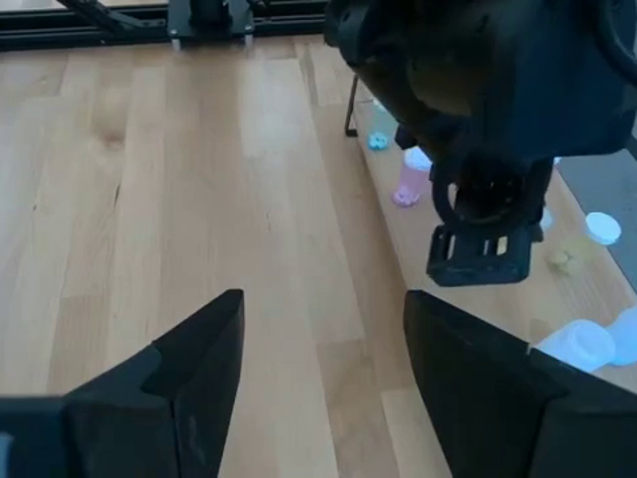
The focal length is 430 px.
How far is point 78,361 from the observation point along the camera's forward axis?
0.362 meters

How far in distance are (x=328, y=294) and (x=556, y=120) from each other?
0.920 ft

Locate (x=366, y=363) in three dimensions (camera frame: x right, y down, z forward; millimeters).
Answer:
(42, 110, 389)

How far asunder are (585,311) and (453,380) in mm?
365

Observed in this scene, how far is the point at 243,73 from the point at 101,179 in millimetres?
253

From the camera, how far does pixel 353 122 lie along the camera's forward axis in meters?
0.555

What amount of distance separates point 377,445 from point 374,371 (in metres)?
0.060

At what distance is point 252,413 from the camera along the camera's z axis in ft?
1.166

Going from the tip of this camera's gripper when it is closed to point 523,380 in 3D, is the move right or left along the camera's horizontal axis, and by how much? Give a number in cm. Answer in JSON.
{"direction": "right", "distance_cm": 2.9}

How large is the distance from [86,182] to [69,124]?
107 millimetres

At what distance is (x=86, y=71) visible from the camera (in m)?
0.576

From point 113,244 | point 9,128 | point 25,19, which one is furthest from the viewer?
point 25,19

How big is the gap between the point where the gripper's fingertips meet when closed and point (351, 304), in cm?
31.3

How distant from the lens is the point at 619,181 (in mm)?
1750

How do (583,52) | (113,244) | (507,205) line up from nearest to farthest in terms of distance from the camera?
(583,52), (507,205), (113,244)

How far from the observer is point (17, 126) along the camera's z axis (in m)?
0.508

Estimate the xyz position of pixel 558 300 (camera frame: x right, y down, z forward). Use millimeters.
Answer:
(205, 53, 388)

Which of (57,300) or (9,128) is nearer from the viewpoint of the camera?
(57,300)

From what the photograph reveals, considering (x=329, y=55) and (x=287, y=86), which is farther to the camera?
(x=329, y=55)

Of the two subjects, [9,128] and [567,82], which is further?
[9,128]

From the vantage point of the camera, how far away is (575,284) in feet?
1.309

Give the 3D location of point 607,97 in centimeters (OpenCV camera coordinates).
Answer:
(11.6, -5.7, 18.1)

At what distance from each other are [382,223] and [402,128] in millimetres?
214

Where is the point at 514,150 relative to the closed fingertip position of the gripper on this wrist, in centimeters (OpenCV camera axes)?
(7.4, -5.1, 6.2)

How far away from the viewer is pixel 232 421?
35.0 cm

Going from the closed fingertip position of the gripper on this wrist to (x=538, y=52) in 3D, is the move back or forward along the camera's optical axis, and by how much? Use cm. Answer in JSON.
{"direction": "forward", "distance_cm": 4.6}

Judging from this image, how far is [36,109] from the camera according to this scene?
1.729ft
